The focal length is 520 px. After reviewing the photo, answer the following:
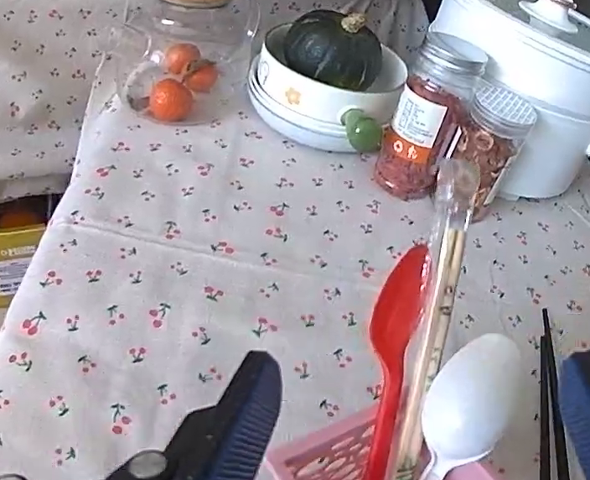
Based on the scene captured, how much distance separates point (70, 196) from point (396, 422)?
31.2 centimetres

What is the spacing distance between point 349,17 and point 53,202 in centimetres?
44.4

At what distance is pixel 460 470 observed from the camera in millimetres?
188

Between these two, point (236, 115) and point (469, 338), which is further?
point (236, 115)

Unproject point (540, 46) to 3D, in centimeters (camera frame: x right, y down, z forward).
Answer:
(20.0, -16.6, 37.7)

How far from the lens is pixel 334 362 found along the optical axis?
0.33 metres

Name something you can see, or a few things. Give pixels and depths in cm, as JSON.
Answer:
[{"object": "white plastic spoon", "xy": [467, 399], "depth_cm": 17.5}, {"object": "red plastic spoon", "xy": [395, 349], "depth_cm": 18.3}, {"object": "cherry-print tablecloth", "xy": [173, 240], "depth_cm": 37.4}]

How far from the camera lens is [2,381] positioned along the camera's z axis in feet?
0.88

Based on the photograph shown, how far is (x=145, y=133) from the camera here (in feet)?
1.49

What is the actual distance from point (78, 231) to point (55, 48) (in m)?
0.30

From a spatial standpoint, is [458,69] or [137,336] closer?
[137,336]

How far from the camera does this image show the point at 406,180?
456mm

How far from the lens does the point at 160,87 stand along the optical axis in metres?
0.46

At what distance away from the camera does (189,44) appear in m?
0.45

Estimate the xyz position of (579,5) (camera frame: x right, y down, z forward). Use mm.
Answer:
(412, -361, 633)

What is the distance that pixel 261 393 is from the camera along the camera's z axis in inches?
4.02

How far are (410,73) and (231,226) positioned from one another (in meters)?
0.19

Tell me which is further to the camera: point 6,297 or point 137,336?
point 6,297
